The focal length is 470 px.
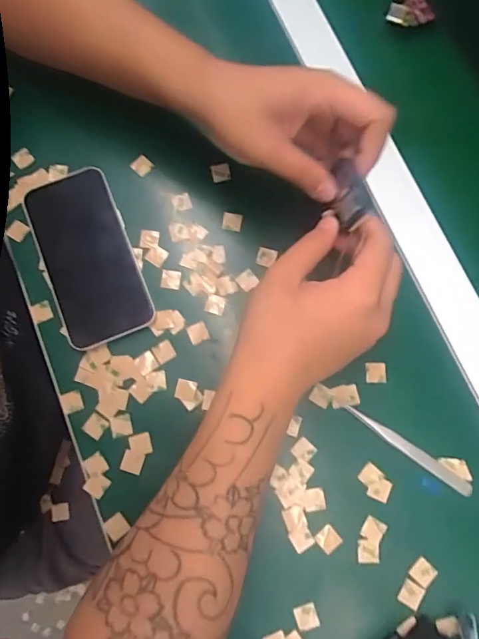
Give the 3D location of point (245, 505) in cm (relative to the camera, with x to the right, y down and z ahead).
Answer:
(0.4, 11.2, 28.3)

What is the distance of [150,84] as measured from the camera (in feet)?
1.12

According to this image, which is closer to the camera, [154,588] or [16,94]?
[154,588]

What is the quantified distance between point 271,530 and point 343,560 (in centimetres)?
5.5

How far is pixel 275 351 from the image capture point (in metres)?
0.28

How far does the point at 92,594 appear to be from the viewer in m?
0.28

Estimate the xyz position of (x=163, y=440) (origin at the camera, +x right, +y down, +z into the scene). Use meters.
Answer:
(-0.058, 0.093, 0.357)

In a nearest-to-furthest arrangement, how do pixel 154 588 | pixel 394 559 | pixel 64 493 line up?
1. pixel 154 588
2. pixel 394 559
3. pixel 64 493

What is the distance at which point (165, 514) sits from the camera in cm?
28.4

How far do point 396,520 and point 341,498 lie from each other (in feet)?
0.14

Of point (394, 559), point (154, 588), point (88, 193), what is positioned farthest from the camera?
point (88, 193)

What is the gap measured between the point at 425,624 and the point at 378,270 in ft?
0.82

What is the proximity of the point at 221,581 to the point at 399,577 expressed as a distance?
0.14 metres

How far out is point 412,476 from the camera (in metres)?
0.35

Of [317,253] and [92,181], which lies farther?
[92,181]

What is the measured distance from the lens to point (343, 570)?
33.7 cm

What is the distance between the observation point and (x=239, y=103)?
0.30 meters

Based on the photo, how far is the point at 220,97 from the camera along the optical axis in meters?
0.31

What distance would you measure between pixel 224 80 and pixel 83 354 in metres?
0.23

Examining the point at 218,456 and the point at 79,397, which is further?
the point at 79,397

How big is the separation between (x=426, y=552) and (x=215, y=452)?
18.4 cm

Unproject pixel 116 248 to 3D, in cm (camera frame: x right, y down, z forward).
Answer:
(-10.2, -5.9, 38.7)

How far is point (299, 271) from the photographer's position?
0.30 meters
